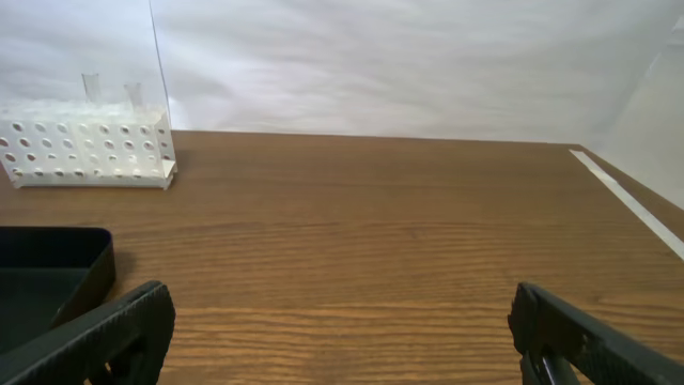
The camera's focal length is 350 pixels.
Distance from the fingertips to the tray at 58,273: 0.335 metres.
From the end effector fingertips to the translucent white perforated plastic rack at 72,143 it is 0.448 metres.
